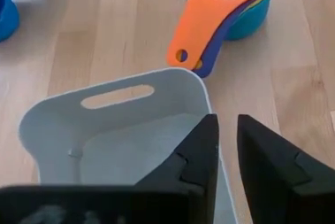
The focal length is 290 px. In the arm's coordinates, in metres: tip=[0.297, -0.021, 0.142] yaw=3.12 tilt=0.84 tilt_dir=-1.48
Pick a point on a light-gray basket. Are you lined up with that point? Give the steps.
Light-gray basket: at (68, 117)
Spot straight below the gripper: (235, 189)
Error right in the image: about -0.131 m
Error up in the image: about 0.050 m
Image right, in the arm's axes = (cos(yaw), sin(yaw)) = (cos(3.12), sin(3.12)) = (-1.000, 0.022)
Image up, in the arm's axes = (-sin(yaw), cos(yaw)) = (-0.022, -1.000)
Move = error right * image right + error up * image up = -0.131 * (-1.000, 0.022) + 0.050 * (-0.022, -1.000) = (0.130, -0.053) m
New position = tip + move = (0.297, -0.021) + (0.130, -0.053) = (0.427, -0.074) m
Distance to move = sqrt(0.130^2 + (-0.053)^2) = 0.140 m
Lined up (within 0.02 m)? 0.140 >= 0.02, so no
